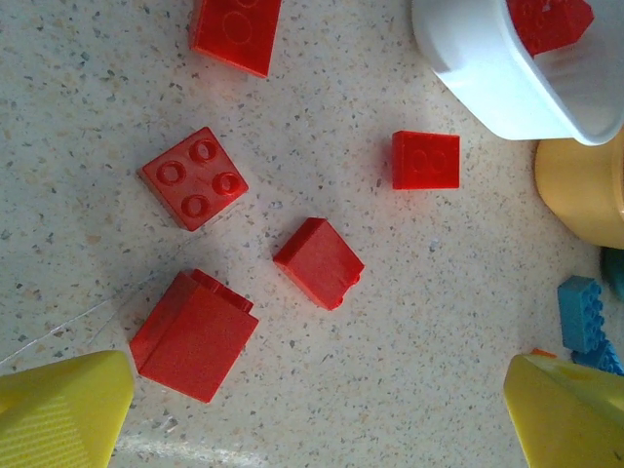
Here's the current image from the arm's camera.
> Tell me the distance between the camera and the blue brick at x=579, y=292.
332 millimeters.
> Tell me the distance between the camera and the red lego at x=193, y=179.
152 millimeters.
> Relative to the gripper's current aim, how far over and up or down is the red lego at x=193, y=179?
50 millimeters to the left, 23 millimeters up.
> Is the blue brick at x=579, y=292 leftwards compared to the claw? Write 1 for yes and 0 for no.
0
